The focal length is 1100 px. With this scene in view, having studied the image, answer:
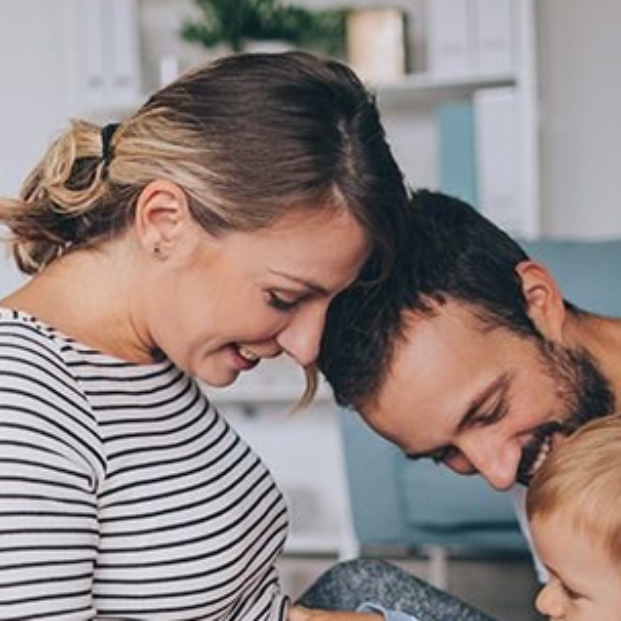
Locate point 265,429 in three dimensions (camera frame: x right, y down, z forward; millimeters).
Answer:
(-145, 394, 3656)

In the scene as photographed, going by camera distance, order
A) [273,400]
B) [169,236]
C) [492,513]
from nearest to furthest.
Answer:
[169,236] → [492,513] → [273,400]

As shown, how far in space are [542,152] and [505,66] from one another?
0.40 meters

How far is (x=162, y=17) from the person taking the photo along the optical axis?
390 cm

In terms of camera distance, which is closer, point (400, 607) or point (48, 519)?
point (48, 519)

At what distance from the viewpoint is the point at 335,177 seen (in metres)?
0.91

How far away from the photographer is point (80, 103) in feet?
12.0

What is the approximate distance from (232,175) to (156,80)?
3.03 meters

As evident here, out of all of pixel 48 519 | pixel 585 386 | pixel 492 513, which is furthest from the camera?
pixel 492 513

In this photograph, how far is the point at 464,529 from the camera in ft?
8.00

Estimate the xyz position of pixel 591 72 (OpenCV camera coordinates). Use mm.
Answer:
(905, -765, 3526)

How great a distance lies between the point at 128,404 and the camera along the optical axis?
86cm

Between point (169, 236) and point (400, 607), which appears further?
point (400, 607)

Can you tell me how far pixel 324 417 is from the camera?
11.8ft

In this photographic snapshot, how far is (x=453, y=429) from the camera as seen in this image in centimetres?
106

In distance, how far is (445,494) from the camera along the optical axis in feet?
7.90

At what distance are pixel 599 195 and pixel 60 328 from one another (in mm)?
2926

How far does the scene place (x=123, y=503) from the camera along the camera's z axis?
837mm

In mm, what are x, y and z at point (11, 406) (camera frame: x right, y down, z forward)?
(-199, 66, 766)

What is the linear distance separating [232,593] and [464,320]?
13.3 inches

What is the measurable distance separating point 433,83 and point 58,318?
249cm

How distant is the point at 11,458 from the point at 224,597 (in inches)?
9.8
